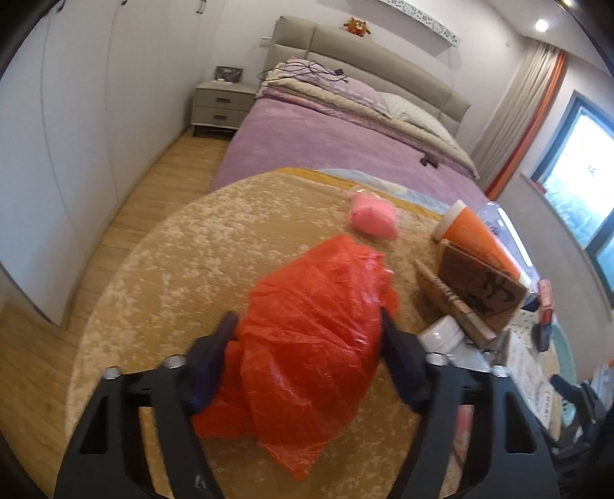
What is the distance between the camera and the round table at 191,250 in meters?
0.139 metres
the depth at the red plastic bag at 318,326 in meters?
0.086 metres
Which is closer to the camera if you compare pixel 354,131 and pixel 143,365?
pixel 143,365
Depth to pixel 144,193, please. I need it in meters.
1.054 metres
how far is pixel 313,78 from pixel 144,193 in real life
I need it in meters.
1.176 metres
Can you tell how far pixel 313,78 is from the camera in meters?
1.111 metres
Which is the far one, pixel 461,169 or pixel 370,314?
pixel 461,169
